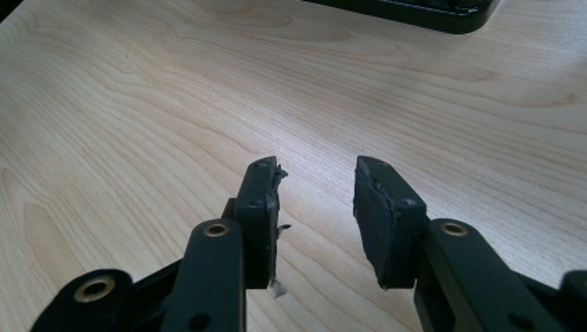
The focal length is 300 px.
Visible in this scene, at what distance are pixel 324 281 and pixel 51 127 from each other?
27.0cm

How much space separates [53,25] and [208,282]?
430mm

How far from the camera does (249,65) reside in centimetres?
20.9

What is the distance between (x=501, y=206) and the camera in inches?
4.93

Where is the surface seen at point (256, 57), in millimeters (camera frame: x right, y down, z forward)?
(-25, -76, 211)

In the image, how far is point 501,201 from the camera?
0.413 feet

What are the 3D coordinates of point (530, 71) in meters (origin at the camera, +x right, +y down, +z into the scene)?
(0.115, -0.046, 0.144)

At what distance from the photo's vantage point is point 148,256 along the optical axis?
0.567 ft

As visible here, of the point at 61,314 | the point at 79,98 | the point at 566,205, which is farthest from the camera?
the point at 79,98

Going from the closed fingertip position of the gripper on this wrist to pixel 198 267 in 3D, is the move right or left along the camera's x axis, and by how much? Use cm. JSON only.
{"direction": "left", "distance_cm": 2.8}

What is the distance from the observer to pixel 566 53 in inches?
5.58

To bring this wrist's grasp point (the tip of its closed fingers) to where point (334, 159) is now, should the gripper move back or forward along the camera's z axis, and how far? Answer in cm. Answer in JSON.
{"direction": "forward", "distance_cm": 4.7}

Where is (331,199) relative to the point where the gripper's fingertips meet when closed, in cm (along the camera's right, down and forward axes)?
(1.0, 1.1, 3.8)

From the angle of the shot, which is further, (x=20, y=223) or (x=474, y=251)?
(x=20, y=223)

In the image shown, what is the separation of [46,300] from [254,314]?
14.2 cm

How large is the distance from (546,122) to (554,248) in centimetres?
5.6

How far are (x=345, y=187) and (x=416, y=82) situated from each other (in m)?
0.070

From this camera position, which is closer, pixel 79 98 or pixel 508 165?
pixel 508 165

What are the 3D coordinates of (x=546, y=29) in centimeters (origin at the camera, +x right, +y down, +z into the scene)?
(12.7, -6.8, 15.0)

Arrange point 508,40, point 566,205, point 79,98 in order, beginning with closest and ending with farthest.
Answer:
point 566,205 < point 508,40 < point 79,98

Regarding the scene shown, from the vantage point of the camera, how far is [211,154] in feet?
0.617

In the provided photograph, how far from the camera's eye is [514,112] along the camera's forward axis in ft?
0.455

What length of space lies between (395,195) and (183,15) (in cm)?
26.3

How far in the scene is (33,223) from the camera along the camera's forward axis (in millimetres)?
217

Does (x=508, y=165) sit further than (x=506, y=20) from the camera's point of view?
No

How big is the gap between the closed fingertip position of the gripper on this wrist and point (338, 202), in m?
0.041

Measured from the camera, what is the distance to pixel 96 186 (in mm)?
211
